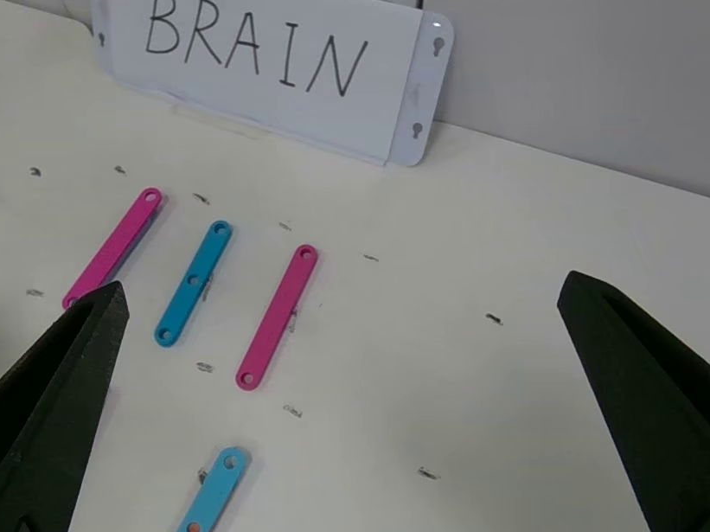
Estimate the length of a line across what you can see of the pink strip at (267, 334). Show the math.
True span ≈ 12.9 cm
Edges: (243, 388), (310, 245)
Span in the image = √((310 − 243)² + (388 − 245)²) = 158 px
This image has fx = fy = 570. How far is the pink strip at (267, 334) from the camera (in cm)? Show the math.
Depth = focal length × true span ÷ span in the image = 570 × 12.9 ÷ 158 = 46.5 cm
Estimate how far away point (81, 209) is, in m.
0.511
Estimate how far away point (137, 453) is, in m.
0.414
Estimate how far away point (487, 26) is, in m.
0.407
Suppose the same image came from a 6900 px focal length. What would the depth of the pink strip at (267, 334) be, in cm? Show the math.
Depth = focal length × true span ÷ span in the image = 6900 × 12.9 ÷ 158 = 563.4 cm
